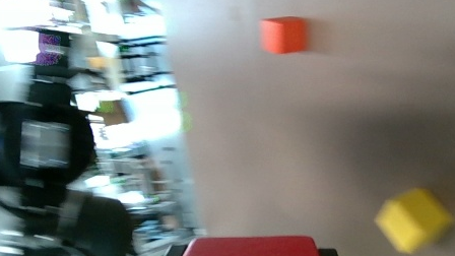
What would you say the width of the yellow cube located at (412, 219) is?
72mm.
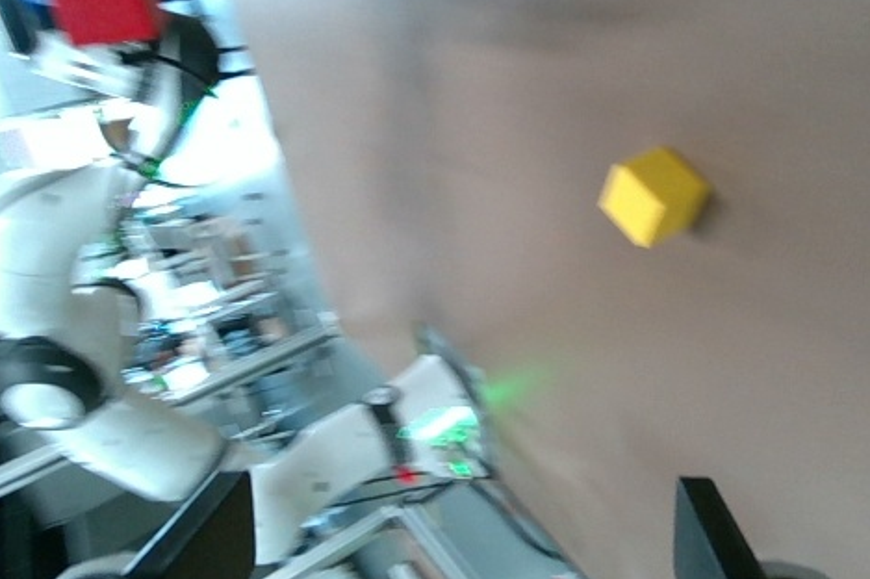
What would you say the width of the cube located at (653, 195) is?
69mm.
